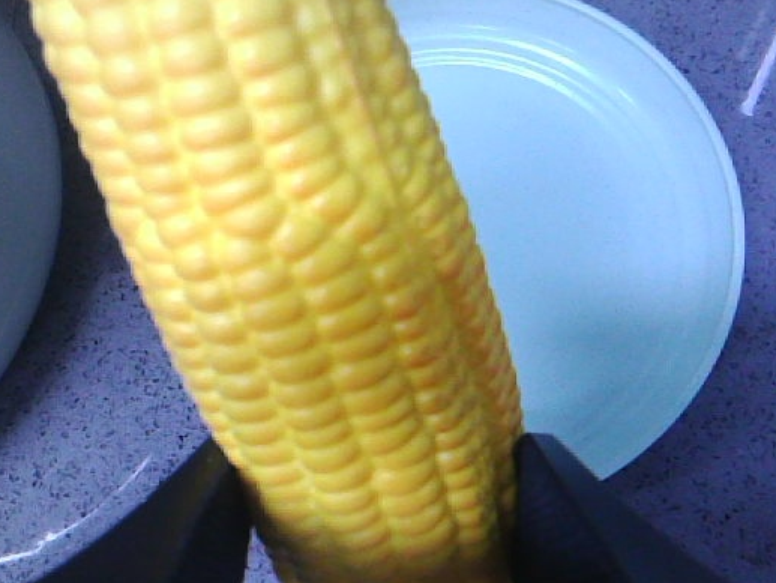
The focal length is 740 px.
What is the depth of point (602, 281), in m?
0.26
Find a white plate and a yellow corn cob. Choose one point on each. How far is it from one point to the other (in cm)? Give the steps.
White plate: at (589, 155), depth: about 26.8 cm
Yellow corn cob: at (248, 105), depth: about 7.9 cm
Offset in the image plane: about 9.3 cm
Depth offset = 26.8 - 7.9 = 18.9 cm
Total distance = sqrt(offset in the image plane^2 + depth offset^2) = sqrt(9.3^2 + 18.9^2) = 21.1 cm
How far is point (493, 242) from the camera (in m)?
0.26
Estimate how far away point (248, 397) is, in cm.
9.3
